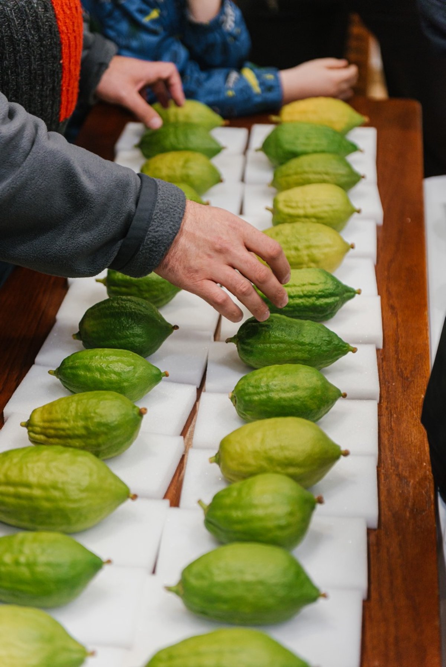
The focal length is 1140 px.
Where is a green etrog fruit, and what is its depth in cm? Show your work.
Location: (245, 585)
Edge pixels: (170, 586), (316, 588)
Size in pixels = √((316 − 170)² + (588 − 586)²) = 146 px
Actual size ≈ 12.6 cm
Depth = focal length × actual size / size in pixels = 1140 × 12.6 / 146 = 98.4 cm
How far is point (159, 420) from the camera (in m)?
1.198
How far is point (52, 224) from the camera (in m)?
1.163
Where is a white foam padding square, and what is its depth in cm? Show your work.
Location: (314, 553)
Edge pixels: (161, 541), (366, 555)
Size in pixels = √((366 − 161)² + (555 − 541)²) = 205 px
Actual size ≈ 19.1 cm
Depth = focal length × actual size / size in pixels = 1140 × 19.1 / 205 = 106.2 cm
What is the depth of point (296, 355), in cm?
121.5
